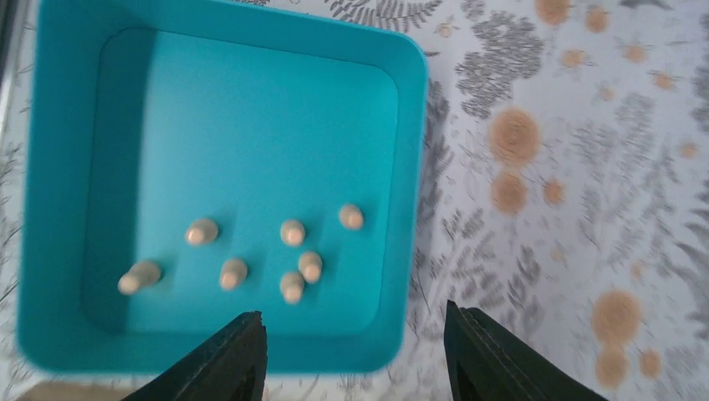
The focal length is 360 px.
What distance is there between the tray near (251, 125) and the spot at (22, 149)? 5.1 inches
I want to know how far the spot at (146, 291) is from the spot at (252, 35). 6.6 inches
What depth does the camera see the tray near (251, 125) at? 8.9 inches
